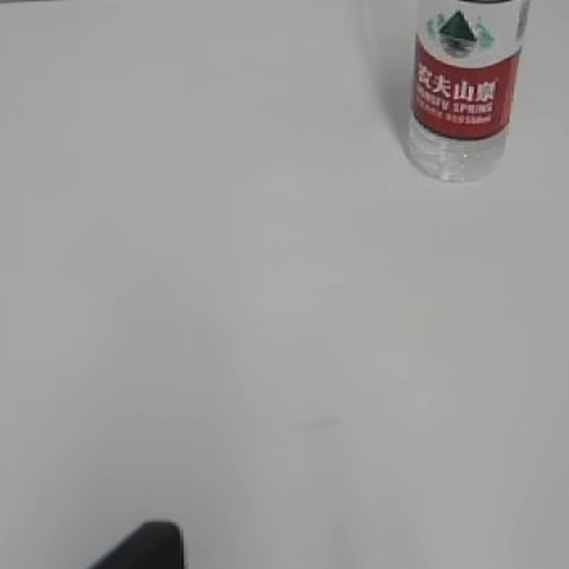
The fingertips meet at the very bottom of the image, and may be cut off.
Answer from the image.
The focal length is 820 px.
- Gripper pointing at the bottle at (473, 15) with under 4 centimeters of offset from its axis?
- No.
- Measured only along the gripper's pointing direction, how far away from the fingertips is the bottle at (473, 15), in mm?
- Roughly 358 millimeters.
